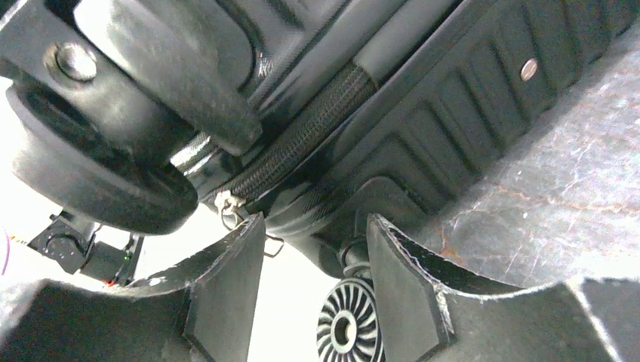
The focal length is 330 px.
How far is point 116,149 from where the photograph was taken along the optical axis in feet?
0.268

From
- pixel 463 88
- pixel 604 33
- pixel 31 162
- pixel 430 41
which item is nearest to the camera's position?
pixel 31 162

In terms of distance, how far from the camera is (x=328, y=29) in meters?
0.124

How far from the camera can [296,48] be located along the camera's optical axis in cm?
12.5

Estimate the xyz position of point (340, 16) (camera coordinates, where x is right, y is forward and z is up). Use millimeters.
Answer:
(8, 123, 63)

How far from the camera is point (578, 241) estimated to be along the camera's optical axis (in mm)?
151

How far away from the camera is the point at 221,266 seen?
0.085 meters

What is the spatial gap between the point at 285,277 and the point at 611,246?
218 mm

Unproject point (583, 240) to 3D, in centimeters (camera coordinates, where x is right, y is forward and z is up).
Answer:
(12.4, 15.1, -2.7)

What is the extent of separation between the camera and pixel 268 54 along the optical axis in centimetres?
12.5

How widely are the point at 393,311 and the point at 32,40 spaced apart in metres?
0.118

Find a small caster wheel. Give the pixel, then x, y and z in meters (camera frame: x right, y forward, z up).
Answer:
(348, 325), at (0.014, 0.158, -0.069)

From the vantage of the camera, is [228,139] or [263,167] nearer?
[228,139]

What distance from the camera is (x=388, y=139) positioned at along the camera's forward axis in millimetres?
149

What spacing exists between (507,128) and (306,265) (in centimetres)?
17.9

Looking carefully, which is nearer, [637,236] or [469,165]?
[637,236]

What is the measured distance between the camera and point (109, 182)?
0.230 ft

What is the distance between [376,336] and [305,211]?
6.3 centimetres
